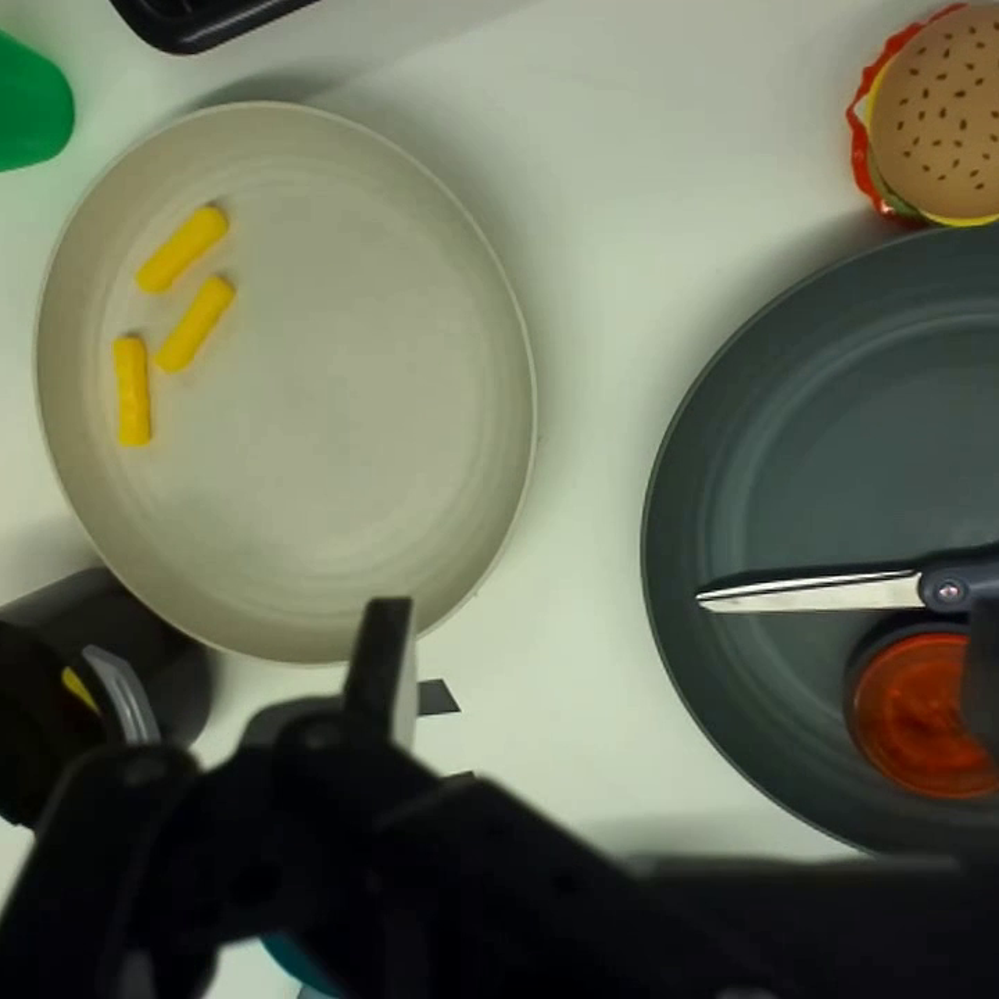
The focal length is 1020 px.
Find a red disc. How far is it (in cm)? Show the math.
Location: (920, 722)
Edge pixels: (897, 639), (939, 799)
Apparent size = sqrt((939 - 897)^2 + (799 - 639)^2) = 165 px
Real size ≈ 6.7 cm
Distance = focal length * real size / apparent size = 1020 * 6.7 / 165 = 41.4 cm
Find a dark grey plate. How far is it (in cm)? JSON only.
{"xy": [842, 389], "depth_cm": 39.5}
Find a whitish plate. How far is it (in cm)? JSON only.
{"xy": [343, 418], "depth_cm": 47.2}
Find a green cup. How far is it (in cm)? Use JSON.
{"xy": [13, 99], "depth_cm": 43.7}
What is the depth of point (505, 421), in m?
0.441
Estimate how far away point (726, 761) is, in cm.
45.8
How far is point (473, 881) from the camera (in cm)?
8.6
